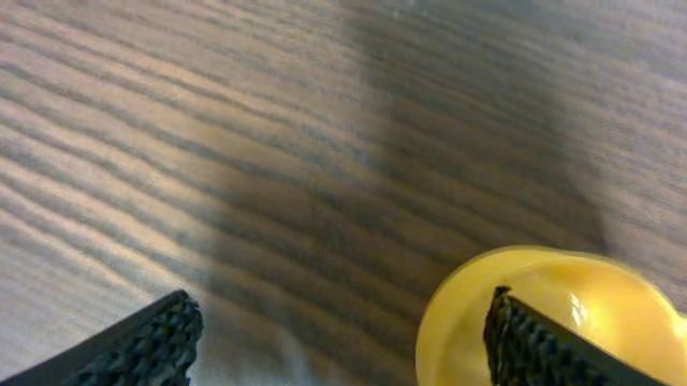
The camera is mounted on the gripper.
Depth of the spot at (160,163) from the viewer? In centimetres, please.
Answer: 12.6 centimetres
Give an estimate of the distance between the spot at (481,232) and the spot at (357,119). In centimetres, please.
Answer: 5.9 centimetres
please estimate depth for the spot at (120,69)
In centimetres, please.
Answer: 13.2 centimetres
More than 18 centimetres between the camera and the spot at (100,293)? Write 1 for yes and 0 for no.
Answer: 0
